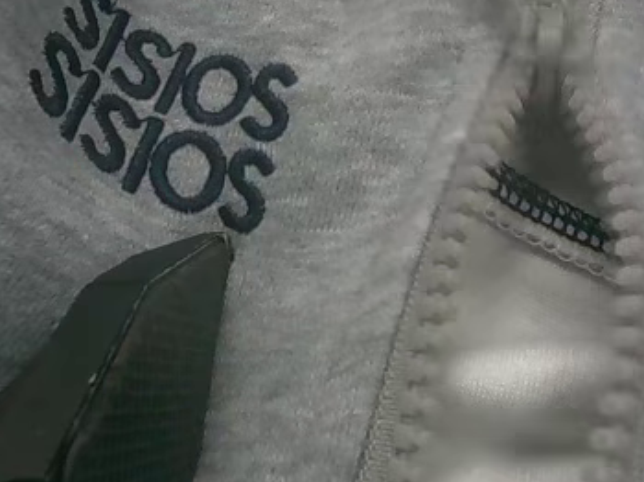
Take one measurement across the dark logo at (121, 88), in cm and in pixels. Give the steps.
Actual span ≈ 3.5 cm
Edge pixels: (39, 50), (274, 160)
Span in the image = sqrt((274 - 39)^2 + (160 - 50)^2) = 259 px
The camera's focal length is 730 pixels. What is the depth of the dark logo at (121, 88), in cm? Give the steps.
Distance = focal length * actual span / span in the image = 730 * 3.5 / 259 = 9.9 cm
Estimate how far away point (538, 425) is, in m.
0.09
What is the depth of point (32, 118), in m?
0.10
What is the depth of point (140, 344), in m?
0.07
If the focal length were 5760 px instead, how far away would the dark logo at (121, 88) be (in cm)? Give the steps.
Distance = focal length * actual span / span in the image = 5760 * 3.5 / 259 = 77.8 cm
